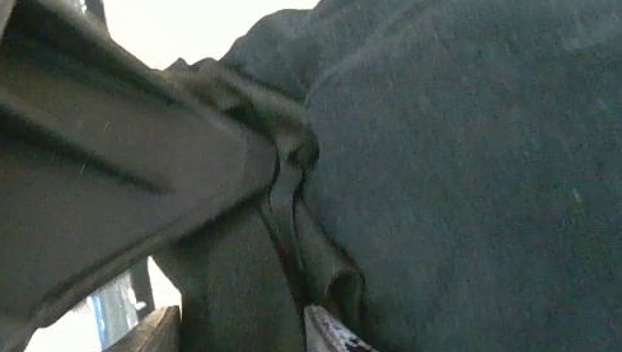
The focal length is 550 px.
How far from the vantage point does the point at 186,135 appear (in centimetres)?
13.0

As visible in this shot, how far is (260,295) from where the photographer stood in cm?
13.7

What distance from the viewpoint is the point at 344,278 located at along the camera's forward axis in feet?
0.427

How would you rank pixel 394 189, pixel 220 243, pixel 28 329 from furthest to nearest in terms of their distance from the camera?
pixel 220 243, pixel 394 189, pixel 28 329

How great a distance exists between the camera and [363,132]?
0.119 metres

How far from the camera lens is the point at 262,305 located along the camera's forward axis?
0.137 m

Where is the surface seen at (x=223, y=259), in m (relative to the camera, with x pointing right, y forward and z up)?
(-0.022, 0.138, -0.021)

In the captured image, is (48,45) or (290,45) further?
(290,45)

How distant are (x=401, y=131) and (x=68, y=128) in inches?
2.59

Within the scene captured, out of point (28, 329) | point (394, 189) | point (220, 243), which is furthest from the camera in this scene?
point (220, 243)

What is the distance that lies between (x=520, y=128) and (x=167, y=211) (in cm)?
7.5

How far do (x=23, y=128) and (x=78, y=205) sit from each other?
0.76 inches

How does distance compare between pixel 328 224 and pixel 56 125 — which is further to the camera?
pixel 328 224

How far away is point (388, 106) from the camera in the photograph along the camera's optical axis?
0.113m

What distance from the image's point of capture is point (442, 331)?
0.377 feet

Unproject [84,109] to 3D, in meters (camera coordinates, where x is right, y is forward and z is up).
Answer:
(-0.048, 0.113, 0.014)

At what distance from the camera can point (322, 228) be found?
0.448 feet

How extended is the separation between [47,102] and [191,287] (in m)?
0.059

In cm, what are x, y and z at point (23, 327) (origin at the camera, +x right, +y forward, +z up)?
(-5.0, 9.1, -2.7)

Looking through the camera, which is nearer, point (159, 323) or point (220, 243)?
point (159, 323)

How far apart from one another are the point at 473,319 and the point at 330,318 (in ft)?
0.108

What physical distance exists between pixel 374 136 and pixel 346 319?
0.045m

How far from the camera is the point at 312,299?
137 mm
